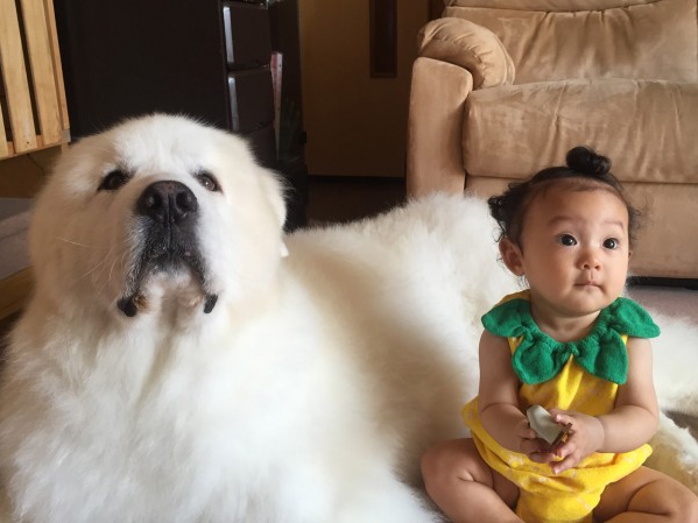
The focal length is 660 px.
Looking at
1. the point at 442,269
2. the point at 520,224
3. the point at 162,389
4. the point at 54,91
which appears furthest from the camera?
the point at 54,91

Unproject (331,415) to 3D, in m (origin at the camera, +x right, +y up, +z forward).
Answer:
(-0.03, -0.28, 1.21)

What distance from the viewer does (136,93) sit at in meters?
2.63

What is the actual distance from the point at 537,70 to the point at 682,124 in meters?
1.31

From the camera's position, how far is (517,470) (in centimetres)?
119

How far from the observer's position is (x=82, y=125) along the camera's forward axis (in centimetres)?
280

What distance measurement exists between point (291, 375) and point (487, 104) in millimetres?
1869

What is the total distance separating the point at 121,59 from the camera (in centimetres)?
259

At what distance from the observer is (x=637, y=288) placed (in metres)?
2.77

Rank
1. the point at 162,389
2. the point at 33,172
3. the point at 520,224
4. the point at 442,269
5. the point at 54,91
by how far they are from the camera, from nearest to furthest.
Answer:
the point at 162,389 → the point at 520,224 → the point at 442,269 → the point at 54,91 → the point at 33,172

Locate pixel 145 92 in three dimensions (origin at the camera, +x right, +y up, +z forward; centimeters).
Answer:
(-81, 67, 262)

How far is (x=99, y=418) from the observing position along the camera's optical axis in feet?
3.48

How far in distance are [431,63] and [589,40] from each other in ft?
4.59

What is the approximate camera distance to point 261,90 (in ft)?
9.39

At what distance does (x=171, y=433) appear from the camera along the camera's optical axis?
1.05 metres

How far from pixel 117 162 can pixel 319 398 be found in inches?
21.3

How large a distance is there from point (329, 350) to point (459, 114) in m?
1.76

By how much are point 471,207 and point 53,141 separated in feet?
5.65

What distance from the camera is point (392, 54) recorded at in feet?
16.1

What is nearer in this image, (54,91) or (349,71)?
(54,91)

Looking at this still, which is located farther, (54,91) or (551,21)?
(551,21)

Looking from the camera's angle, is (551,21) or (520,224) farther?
(551,21)

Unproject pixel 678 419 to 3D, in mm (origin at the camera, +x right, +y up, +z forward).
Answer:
(794, -381, 1595)
